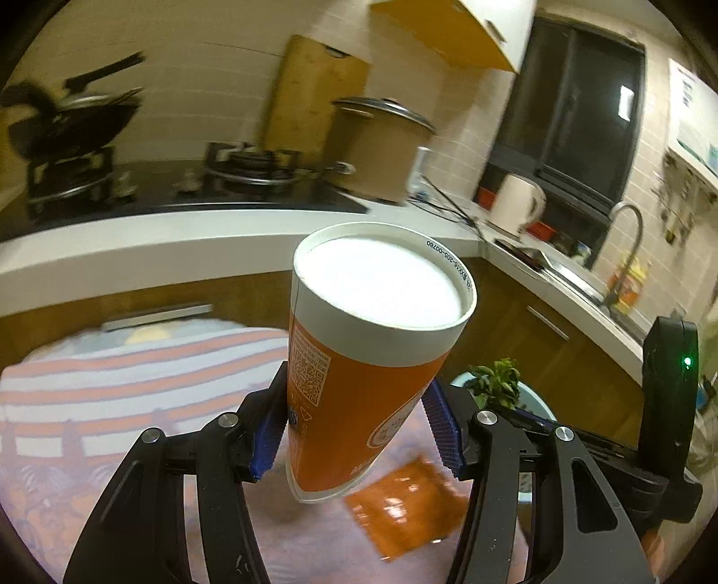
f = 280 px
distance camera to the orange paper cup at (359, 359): 6.1 centimeters
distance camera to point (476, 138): 100.5 centimeters
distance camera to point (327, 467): 9.4 centimeters
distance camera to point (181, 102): 48.3 centimeters
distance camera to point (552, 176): 94.4 centimeters
